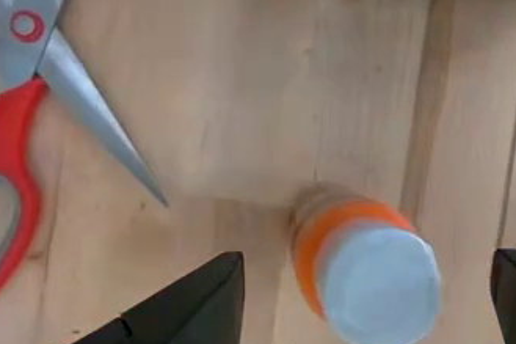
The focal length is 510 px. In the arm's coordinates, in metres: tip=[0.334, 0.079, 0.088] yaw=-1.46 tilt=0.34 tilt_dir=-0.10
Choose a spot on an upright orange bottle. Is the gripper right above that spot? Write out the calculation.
Upright orange bottle: pixel (363, 272)
Where the gripper would land: (379, 279)
Gap right in the image ≈ -0.004 m
Gap up in the image ≈ 0.001 m
Image right, in the arm's axes = (cos(yaw), sin(yaw)) = (cos(-1.46), sin(-1.46)) = (0.111, -0.994)
Image up, in the arm's axes = (-sin(yaw), cos(yaw)) = (0.994, 0.111)
Move = gap right * image right + gap up * image up = -0.004 * (0.111, -0.994) + 0.001 * (0.994, 0.111) = (0.001, 0.004) m
Goal = tip + move = (0.334, 0.079) + (0.001, 0.004) = (0.335, 0.083) m
Distance to move = sqrt(0.001^2 + 0.004^2) = 0.004 m
Lined up (within 0.02 m)? 0.004 < 0.02, so yes
